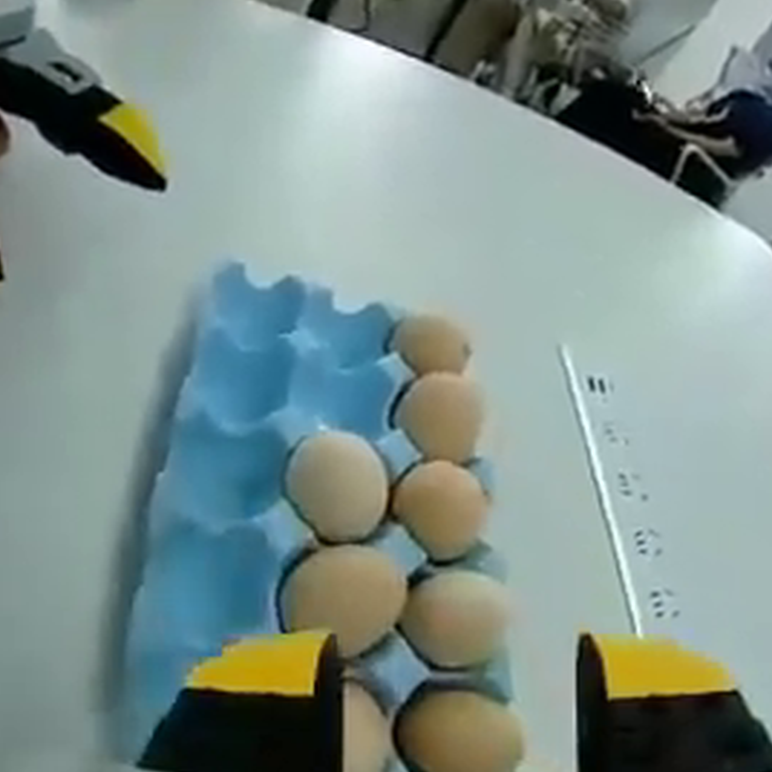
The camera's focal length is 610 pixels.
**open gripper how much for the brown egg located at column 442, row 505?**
40 millimeters

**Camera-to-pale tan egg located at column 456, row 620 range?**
214 millimeters

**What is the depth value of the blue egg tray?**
269 millimeters

